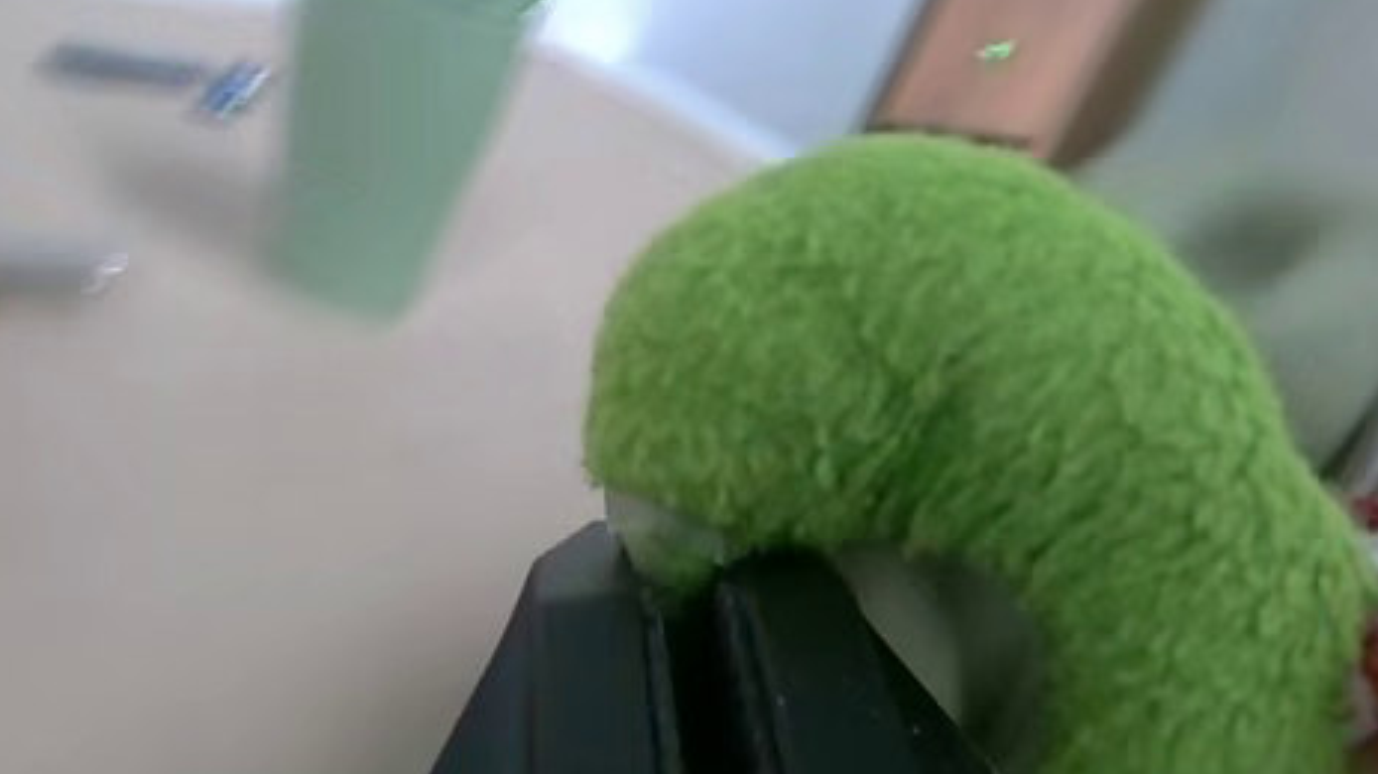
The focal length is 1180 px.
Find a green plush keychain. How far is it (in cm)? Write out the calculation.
Location: (903, 358)
Endpoints: (766, 171), (1352, 763)
Span in pixels = sqrt((1352 - 766)^2 + (763 - 171)^2) = 833 px
Real span ≈ 5.9 cm
Depth = focal length * real span / span in pixels = 1180 * 5.9 / 833 = 8.4 cm
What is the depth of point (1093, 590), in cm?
8.0
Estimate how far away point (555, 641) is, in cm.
7.1
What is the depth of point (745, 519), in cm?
8.1
